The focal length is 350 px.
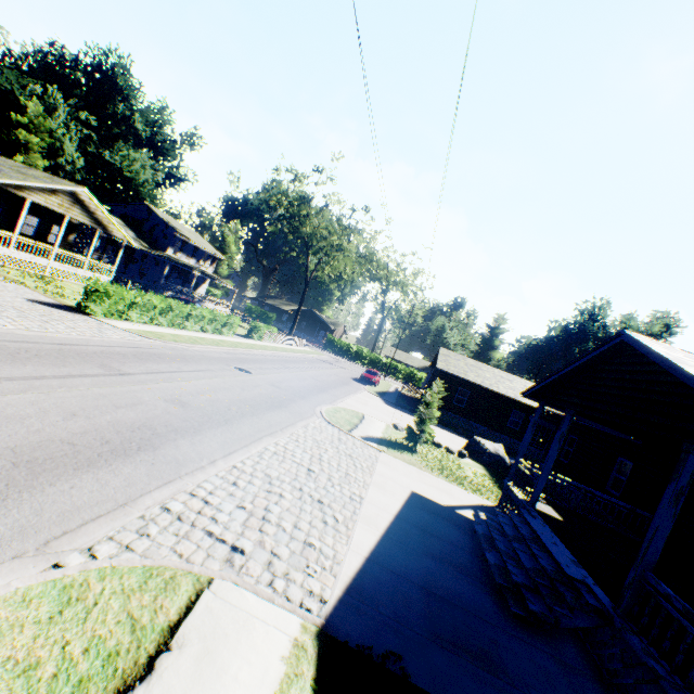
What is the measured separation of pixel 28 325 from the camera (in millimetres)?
12430

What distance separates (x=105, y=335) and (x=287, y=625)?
15083 mm

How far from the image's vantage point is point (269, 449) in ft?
33.4

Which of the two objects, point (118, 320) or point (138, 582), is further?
point (118, 320)

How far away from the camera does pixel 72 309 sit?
17.5 metres

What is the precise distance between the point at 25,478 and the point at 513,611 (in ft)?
29.6

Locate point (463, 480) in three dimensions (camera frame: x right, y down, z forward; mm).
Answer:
(5057, 5810, 15055)

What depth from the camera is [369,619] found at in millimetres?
5426

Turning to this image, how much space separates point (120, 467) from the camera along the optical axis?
6.64 meters

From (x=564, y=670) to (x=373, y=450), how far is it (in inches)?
349

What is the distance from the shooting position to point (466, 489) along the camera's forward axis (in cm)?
1415

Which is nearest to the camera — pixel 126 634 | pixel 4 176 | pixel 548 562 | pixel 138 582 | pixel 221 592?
pixel 126 634

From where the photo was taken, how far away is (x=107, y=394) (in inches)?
379

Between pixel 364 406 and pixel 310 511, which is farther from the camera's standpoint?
pixel 364 406

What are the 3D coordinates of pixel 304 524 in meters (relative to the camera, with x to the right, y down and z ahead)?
(-0.89, 3.67, 7.18)

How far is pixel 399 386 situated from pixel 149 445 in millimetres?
45097

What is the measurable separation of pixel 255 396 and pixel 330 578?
10.2 metres

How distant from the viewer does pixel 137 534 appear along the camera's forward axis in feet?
17.1

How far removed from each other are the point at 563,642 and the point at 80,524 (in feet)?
29.2

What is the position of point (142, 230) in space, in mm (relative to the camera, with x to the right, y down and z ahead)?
(-26250, -14970, 44562)

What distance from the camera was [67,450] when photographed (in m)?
6.52

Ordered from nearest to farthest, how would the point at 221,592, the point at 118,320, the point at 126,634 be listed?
the point at 126,634, the point at 221,592, the point at 118,320

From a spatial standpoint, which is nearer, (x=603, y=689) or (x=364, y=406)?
(x=603, y=689)
